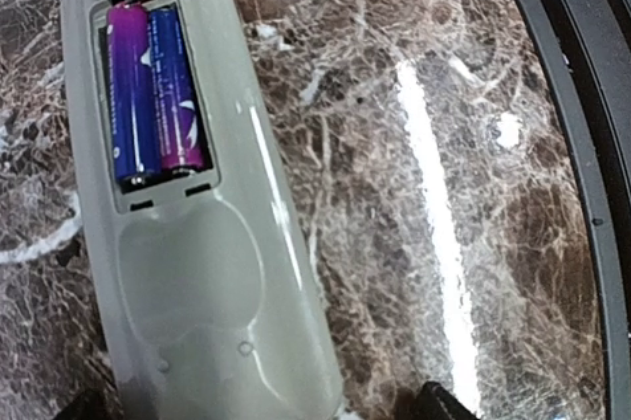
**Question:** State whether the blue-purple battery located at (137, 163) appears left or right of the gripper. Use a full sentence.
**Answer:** Relative to the end effector, the blue-purple battery located at (137, 163) falls on the left.

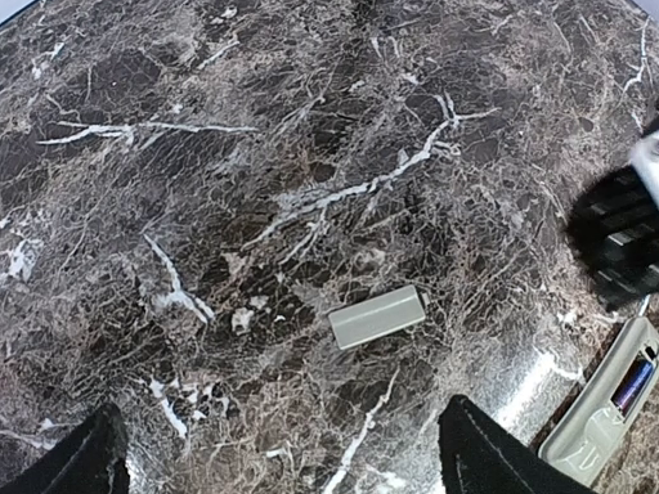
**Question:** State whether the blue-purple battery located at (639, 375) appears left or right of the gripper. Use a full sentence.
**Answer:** Relative to the end effector, the blue-purple battery located at (639, 375) falls on the right.

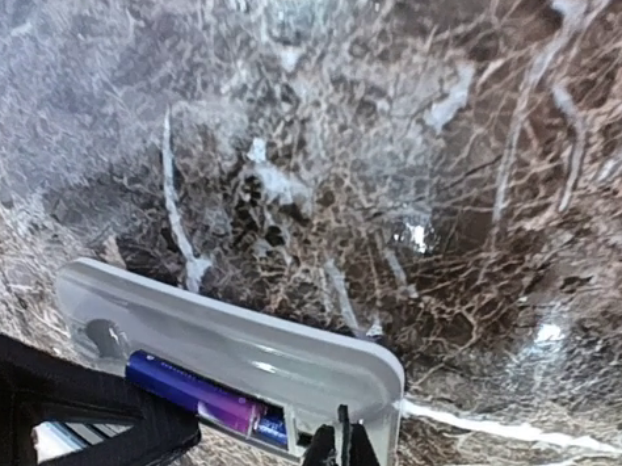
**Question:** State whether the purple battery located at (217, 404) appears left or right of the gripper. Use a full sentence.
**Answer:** Relative to the end effector, the purple battery located at (217, 404) falls on the left.

